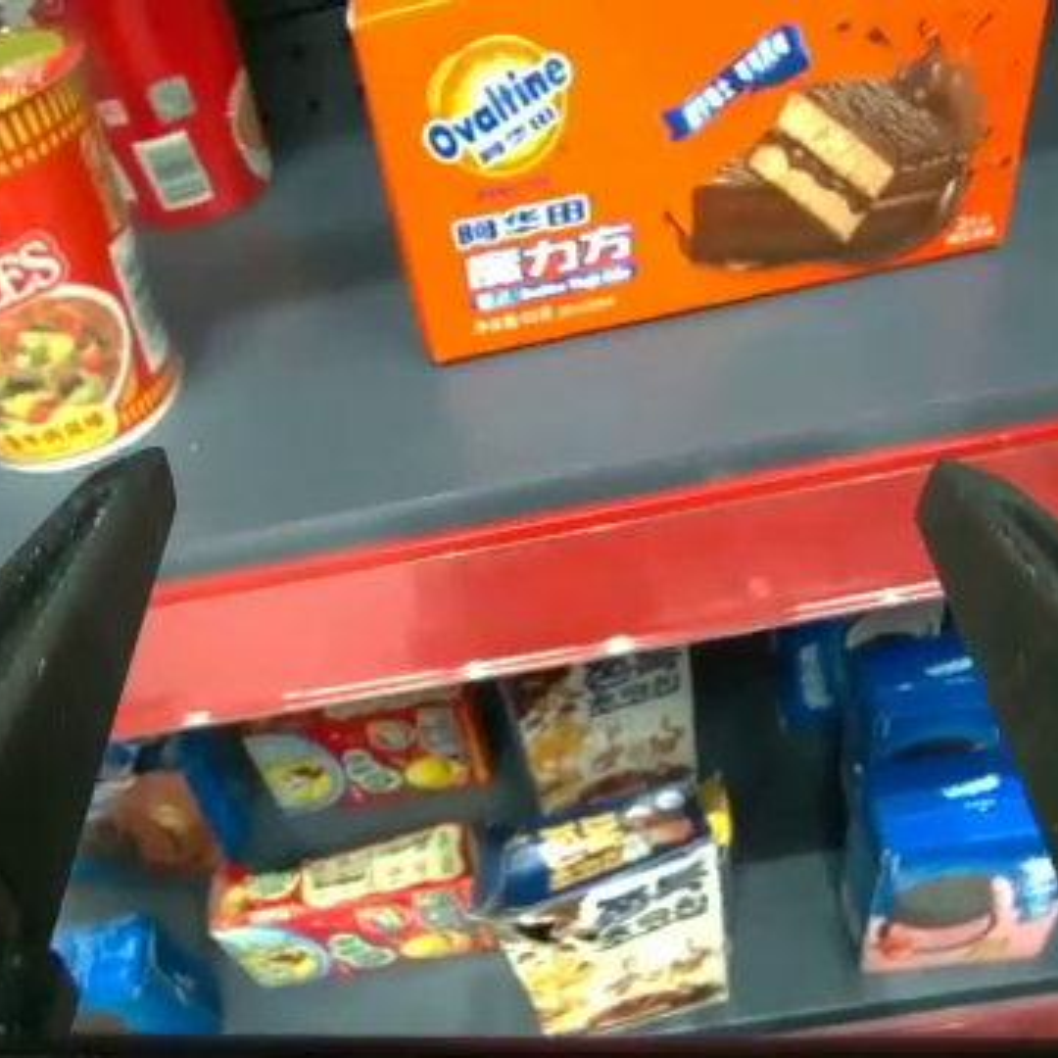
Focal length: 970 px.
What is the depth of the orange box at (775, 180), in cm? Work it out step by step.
Physical size: about 18.0 cm
Opposite edges: (386, 180), (1015, 180)
Apparent size = 1015 - 386 = 629 px
Depth = focal length * physical size / apparent size = 970 * 18.0 / 629 = 27.8 cm
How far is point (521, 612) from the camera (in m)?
0.254
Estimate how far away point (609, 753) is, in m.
0.588
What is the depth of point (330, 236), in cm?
38.4
